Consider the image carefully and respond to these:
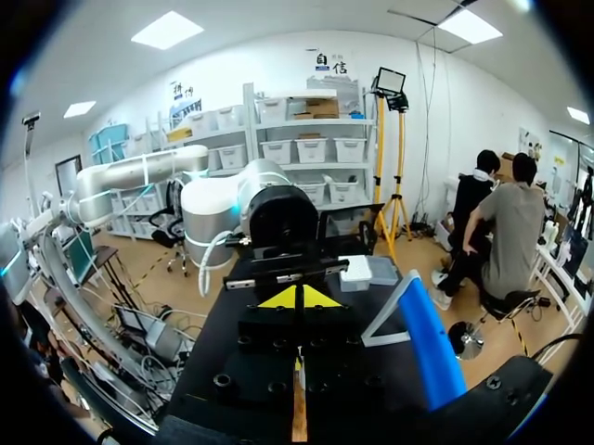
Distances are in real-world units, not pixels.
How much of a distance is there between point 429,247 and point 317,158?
1.719 metres

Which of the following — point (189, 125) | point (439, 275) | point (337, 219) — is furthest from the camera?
point (189, 125)

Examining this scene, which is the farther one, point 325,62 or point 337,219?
point 325,62

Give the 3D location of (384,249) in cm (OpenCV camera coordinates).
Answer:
(97.6, 38.5, 212.5)

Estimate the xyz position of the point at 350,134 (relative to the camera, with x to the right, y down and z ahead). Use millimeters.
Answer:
(561, -936, 2051)

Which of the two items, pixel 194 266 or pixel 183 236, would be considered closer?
pixel 183 236

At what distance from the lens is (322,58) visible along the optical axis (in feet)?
5.678

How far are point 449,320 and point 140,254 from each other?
3.773 metres

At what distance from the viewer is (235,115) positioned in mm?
1674

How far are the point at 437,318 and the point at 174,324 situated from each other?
180.5cm

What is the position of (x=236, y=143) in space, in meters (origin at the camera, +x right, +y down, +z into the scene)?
(-0.785, -0.893, 2.168)

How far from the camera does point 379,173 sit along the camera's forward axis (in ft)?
5.434

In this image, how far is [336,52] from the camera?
5.496ft

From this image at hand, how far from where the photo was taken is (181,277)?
1.788 metres

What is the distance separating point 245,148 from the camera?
1.814 metres

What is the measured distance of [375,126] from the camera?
1547 millimetres

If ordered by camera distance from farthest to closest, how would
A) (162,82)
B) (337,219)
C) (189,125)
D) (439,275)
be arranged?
1. (162,82)
2. (189,125)
3. (439,275)
4. (337,219)

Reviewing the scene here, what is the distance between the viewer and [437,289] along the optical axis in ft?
4.375

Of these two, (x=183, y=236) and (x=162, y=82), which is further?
(x=162, y=82)

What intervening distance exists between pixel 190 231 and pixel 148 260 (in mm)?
2614

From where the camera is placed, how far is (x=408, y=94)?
5.847 ft

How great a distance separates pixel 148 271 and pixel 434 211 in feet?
12.886

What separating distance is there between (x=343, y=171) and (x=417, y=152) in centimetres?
103.1
